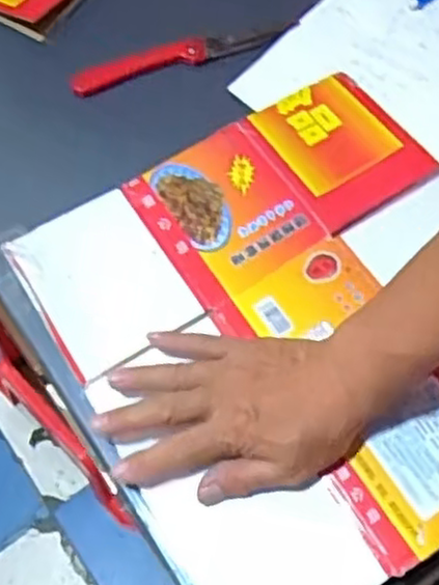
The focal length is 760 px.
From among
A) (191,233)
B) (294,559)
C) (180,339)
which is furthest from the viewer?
(294,559)

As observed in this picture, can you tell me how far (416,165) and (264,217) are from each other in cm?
12.5

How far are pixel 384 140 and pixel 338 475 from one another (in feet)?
0.874

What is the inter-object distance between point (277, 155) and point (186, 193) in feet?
0.259

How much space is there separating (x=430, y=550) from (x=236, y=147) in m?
0.322

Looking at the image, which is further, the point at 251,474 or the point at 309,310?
the point at 309,310

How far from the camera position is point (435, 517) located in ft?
1.553

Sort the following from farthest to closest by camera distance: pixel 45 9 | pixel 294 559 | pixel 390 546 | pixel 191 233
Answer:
pixel 294 559 > pixel 45 9 > pixel 191 233 > pixel 390 546

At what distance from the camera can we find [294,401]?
1.514ft

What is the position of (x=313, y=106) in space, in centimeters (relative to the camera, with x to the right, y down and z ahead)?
(7.7, -15.2, 61.9)

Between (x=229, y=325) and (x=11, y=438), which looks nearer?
(x=229, y=325)

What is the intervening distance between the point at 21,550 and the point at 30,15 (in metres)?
0.860

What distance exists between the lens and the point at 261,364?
1.594 ft

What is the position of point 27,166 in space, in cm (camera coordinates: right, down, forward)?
(-15.8, -10.4, 62.3)

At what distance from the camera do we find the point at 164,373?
499 millimetres

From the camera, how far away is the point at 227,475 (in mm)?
477

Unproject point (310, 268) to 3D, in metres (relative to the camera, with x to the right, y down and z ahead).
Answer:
(0.066, -0.018, 0.551)

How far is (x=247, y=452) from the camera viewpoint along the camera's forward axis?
0.473 m

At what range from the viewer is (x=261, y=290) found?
1.796 feet

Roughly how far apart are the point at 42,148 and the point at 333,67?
26.2 cm

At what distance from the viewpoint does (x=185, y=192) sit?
23.20 inches

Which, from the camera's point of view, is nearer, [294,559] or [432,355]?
[432,355]

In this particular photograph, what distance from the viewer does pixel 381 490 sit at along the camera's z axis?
0.482 meters
